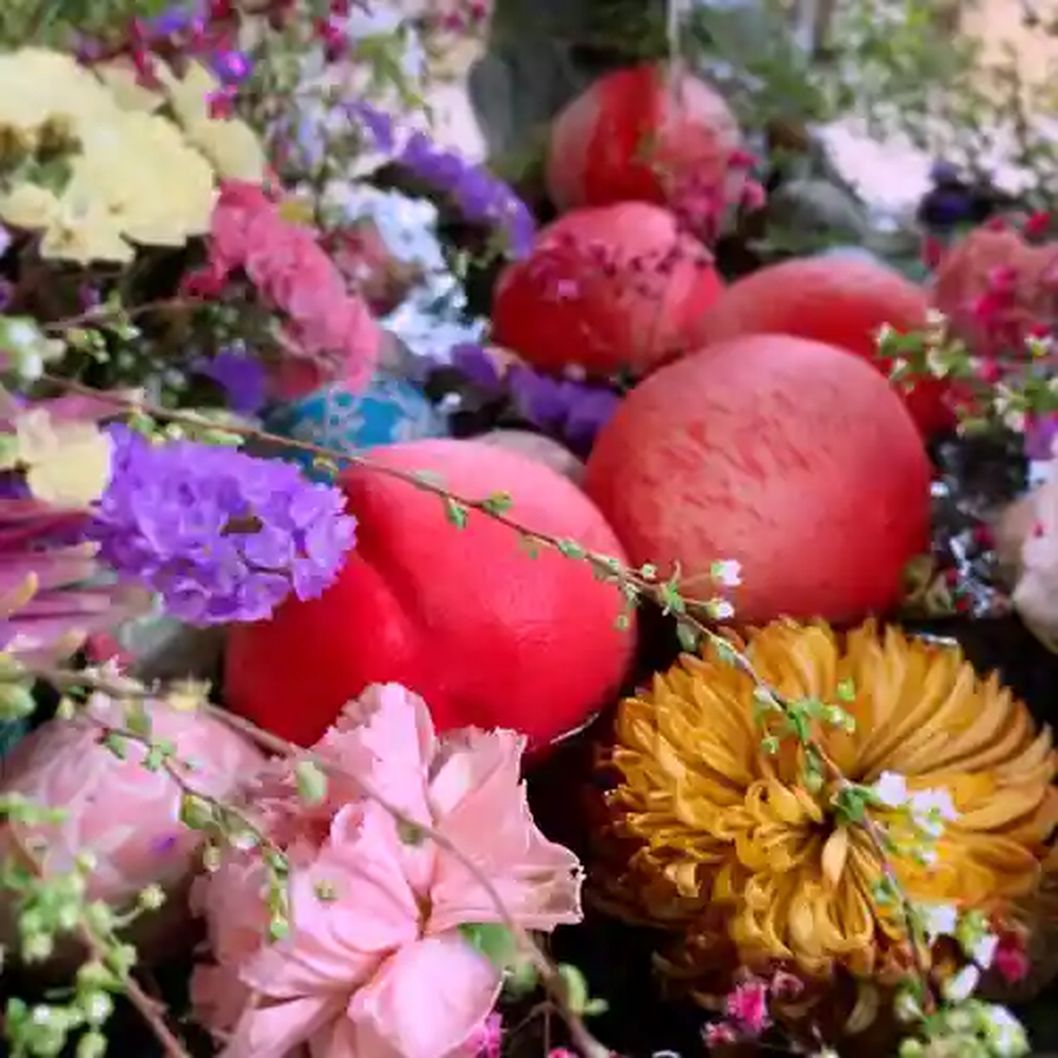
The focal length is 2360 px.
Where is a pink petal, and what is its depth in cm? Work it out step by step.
Location: (496, 843)
Endpoints: (462, 735), (523, 925)
Apparent size = √((523 − 462)² + (925 − 735)²) = 200 px
Actual size ≈ 3.3 cm
Depth = focal length × actual size / apparent size = 2360 × 3.3 / 200 = 38.9 cm
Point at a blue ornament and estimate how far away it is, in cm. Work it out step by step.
Location: (356, 420)
Endpoints: (269, 430), (434, 409)
Apparent size = √((434 − 269)² + (430 − 409)²) = 166 px
Actual size ≈ 3.7 cm
Depth = focal length × actual size / apparent size = 2360 × 3.7 / 166 = 52.6 cm
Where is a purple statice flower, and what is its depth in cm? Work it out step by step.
Location: (219, 530)
Endpoints: (100, 502), (343, 557)
Apparent size = √((343 − 100)² + (557 − 502)²) = 249 px
Actual size ≈ 4.3 cm
Depth = focal length × actual size / apparent size = 2360 × 4.3 / 249 = 40.8 cm
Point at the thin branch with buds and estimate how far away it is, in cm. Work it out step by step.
Location: (608, 574)
Endpoints: (49, 377), (913, 910)
Apparent size = √((913 − 49)² + (910 − 377)²) = 1015 px
Actual size ≈ 16.8 cm
Depth = focal length × actual size / apparent size = 2360 × 16.8 / 1015 = 39.1 cm
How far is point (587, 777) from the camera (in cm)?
45.6
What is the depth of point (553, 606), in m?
0.434
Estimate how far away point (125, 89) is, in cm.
48.0
